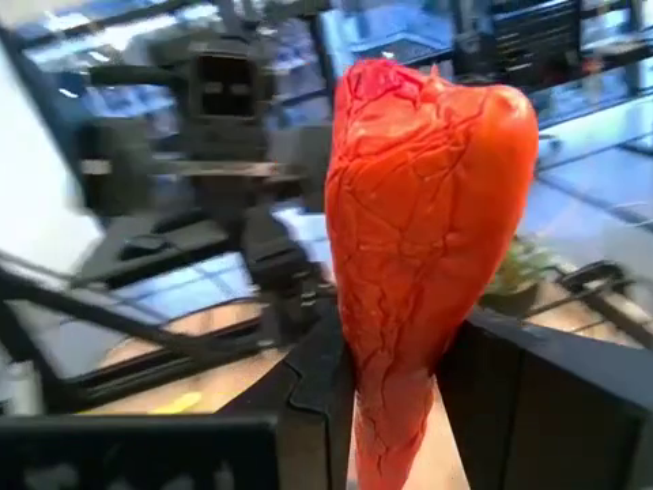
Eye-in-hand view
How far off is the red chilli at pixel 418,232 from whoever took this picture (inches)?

About 2.8in

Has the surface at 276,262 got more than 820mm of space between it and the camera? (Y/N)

N

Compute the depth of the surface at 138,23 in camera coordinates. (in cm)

About 306.9cm

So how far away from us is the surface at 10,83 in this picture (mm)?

About 3064mm

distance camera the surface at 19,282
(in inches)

About 22.6in

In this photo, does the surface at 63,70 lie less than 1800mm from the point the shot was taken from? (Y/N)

N

